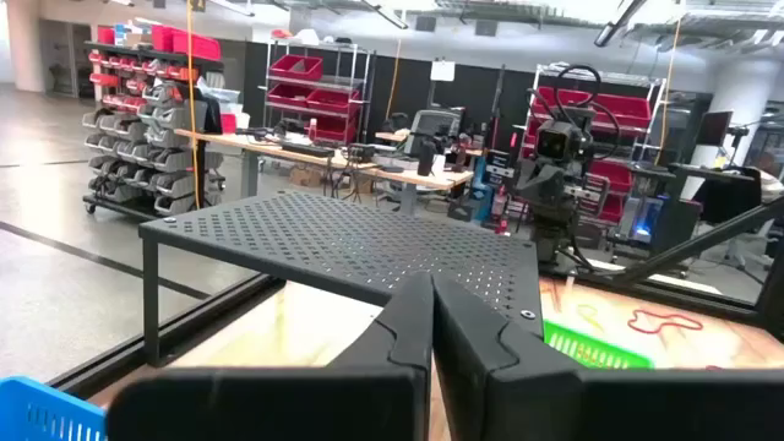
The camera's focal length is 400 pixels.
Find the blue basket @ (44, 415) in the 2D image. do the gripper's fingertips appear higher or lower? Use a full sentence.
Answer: In the 2D image, the gripper's fingertips appear higher than the blue basket @ (44, 415).
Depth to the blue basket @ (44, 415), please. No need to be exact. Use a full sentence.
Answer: Seen from the camera, the blue basket lies at a depth of 0.25 metres.
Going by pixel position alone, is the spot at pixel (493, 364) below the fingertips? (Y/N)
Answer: Y.
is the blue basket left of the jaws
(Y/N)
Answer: Y
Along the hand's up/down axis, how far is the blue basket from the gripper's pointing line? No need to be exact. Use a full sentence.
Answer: Relative to where the jaws point in the wrist view, the blue basket is 0.14 metres down.
